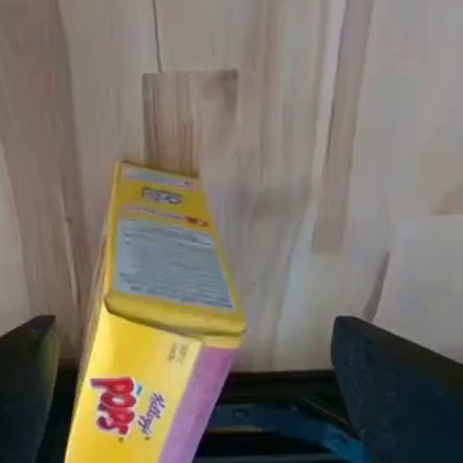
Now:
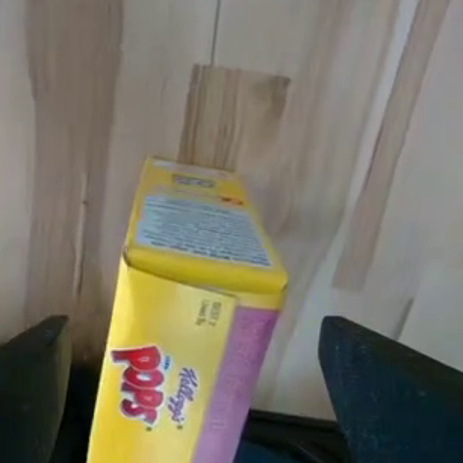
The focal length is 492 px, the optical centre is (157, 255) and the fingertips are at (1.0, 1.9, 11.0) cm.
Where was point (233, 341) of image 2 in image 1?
[197, 374]
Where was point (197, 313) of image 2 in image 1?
[168, 352]
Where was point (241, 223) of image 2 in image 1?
[207, 253]
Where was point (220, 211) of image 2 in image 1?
[188, 237]
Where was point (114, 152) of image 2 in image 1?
[84, 166]
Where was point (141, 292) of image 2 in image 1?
[119, 334]
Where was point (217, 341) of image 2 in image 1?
[183, 373]
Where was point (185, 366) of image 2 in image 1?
[155, 392]
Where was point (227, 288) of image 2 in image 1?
[194, 331]
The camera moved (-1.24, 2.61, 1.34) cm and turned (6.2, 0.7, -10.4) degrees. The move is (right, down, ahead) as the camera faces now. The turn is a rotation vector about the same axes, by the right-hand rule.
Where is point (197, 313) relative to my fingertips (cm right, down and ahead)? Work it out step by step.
Same point in image 1: (168, 352)
Lens distortion: small
Corrected for the turn = (168, 352) rotated by (-6.2, -0.7, 10.4) degrees = (139, 408)
Shift in y = 408 - 313 = 95 px
Pixels from centre = 408 - 255 = 153 px
Depth = (focal length × move down - pixels from centre × move ahead) / shift = (492 × 2.61 - 153 × 1.34) / 95 = (1284.12 - 205.02) / 95 = 1079.1 / 95 = 11.4 cm
Right of the camera = (x - centre x) × depth / focal length = (197 - 157) × 11.4 / 492 = 0.9 cm
Down from the camera = (y - centre y) × depth / focal length = (313 - 255) × 11.4 / 492 = 1.3 cm
Offset = (right, down, depth) - fingertips = (0.9, 1.3, 11.4) - (1.0, 1.9, 11.0) = (-0.1, -0.6, 0.4) cm
Is that point where the fingertips would close? maybe
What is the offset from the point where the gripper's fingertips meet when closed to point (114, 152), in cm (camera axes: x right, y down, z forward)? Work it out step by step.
Same point in image 1: (84, 166)
Lens distortion: small
Corrected for the turn = (84, 166) rotated by (-6.2, -0.7, 10.4) degrees = (91, 208)
Shift in y = 208 - 152 = 56 px
Pixels from centre = 208 - 255 = -47 px
Depth = (focal length × move down - pixels from centre × move ahead) / shift = (492 × 2.61 - (-47) × 1.34) / 56 = (1284.12 - (-62.98)) / 56 = 1347.1 / 56 = 24.1 cm
Right of the camera = (x - centre x) × depth / focal length = (114 - 157) × 24.1 / 492 = -2.1 cm
Down from the camera = (y - centre y) × depth / focal length = (152 - 255) × 24.1 / 492 = -5.0 cm
Offset = (right, down, depth) - fingertips = (-2.1, -5.0, 24.1) - (1.0, 1.9, 11.0) = (-3.1, -6.9, 13.1) cm
Is that point where the fingertips would close? no
